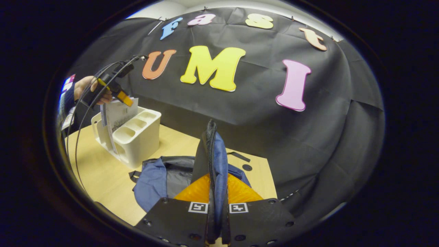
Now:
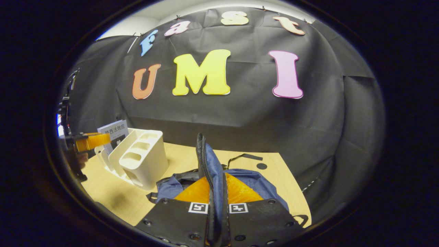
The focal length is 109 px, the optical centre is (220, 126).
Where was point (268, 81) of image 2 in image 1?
[274, 88]
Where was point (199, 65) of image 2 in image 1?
[212, 58]
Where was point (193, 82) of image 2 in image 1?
[202, 73]
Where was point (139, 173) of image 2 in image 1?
[128, 149]
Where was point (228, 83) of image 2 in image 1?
[235, 81]
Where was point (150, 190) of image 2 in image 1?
[134, 169]
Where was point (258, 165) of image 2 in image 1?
[243, 166]
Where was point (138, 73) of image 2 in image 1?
[152, 54]
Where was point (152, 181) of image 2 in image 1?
[139, 159]
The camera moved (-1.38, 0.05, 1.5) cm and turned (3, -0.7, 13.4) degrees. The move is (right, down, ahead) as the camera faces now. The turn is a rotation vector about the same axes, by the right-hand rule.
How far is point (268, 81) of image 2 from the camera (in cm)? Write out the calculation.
In image 1: (274, 88)
Lens distortion: too large to triangulate
Depth ≈ 44.6 cm
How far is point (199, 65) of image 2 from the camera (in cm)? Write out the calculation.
In image 1: (212, 58)
Lens distortion: too large to triangulate
Depth ≈ 52.3 cm
